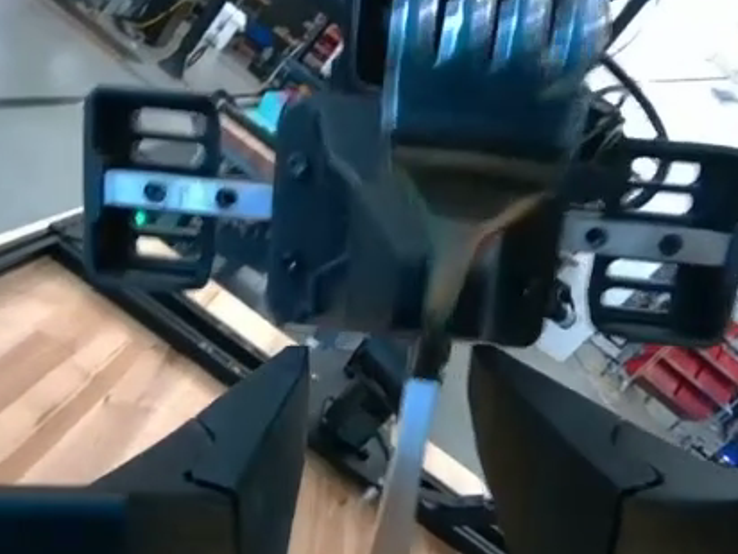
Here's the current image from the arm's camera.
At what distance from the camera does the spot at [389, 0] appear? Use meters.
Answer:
0.159 m
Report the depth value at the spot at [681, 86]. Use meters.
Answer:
4.036 m
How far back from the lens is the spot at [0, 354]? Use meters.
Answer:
0.442 m
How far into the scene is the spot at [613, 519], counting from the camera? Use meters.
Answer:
0.062 m
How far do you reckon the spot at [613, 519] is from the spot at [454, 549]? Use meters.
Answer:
0.649 m
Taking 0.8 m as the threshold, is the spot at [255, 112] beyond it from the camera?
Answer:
yes
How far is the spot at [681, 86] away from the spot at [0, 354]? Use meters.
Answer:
4.548 m
